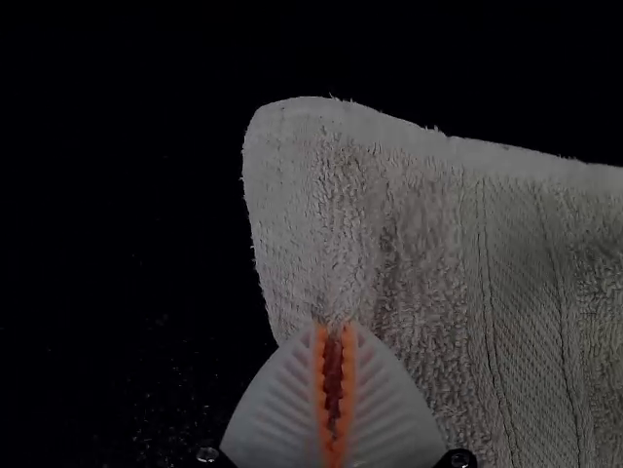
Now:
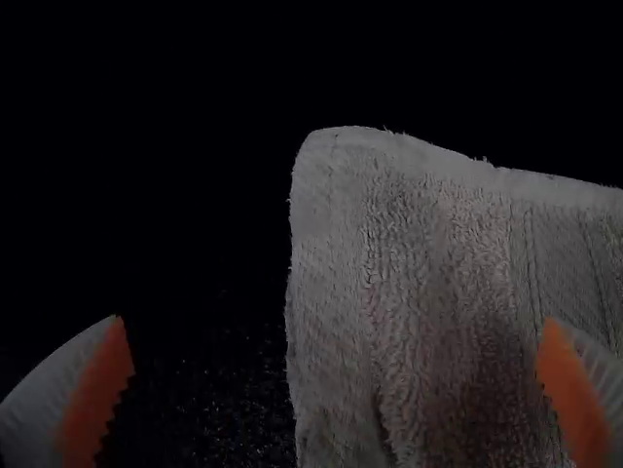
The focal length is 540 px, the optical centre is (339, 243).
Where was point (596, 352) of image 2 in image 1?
on the gripper
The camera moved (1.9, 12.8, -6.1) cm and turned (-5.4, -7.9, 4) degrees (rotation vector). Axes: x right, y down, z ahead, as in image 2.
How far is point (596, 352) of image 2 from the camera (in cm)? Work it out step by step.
Same point in image 1: it moves with the camera, so can't triangulate
Depth by eye ≈ 9.8 cm
